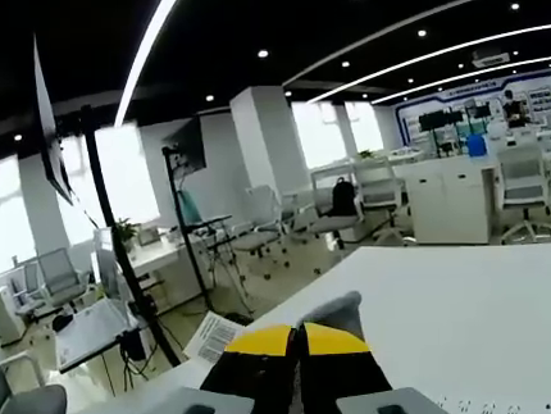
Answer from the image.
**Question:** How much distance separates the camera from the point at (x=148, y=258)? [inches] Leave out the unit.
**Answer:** 78.7

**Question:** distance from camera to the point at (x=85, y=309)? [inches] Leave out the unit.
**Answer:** 28.8

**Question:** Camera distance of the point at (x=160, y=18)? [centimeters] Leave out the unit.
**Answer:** 183.6

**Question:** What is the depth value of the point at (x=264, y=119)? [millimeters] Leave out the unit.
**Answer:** 4353

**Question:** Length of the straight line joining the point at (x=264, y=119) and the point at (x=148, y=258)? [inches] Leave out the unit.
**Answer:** 122.7

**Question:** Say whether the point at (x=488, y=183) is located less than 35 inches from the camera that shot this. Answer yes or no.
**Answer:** no

